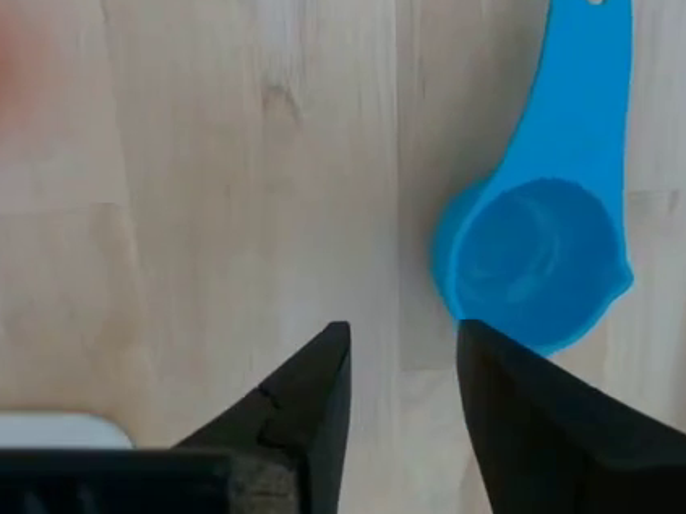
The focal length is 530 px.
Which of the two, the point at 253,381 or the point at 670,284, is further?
the point at 670,284

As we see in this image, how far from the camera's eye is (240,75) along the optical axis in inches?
6.78

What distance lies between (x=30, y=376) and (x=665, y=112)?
10.32 inches

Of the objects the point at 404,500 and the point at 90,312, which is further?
the point at 404,500

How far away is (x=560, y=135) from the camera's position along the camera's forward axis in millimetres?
165

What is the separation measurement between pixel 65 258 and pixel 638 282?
0.230 metres

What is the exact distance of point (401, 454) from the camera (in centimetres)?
22.6

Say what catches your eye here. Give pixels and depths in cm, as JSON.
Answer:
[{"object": "light blue cup", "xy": [540, 248], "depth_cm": 18.9}]

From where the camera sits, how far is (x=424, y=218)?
199 millimetres

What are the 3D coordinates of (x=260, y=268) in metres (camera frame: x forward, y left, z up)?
(0.191, 0.030, -0.004)

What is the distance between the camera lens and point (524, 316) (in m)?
0.184

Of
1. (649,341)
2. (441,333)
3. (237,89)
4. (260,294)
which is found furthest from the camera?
(649,341)

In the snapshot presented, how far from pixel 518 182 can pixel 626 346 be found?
0.398ft

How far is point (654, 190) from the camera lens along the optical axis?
0.216 meters

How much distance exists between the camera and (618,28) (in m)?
0.167

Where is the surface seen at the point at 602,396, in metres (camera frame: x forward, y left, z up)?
(0.070, -0.035, -0.019)

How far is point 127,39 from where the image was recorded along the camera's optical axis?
16.2 centimetres

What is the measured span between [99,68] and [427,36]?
10.9 cm
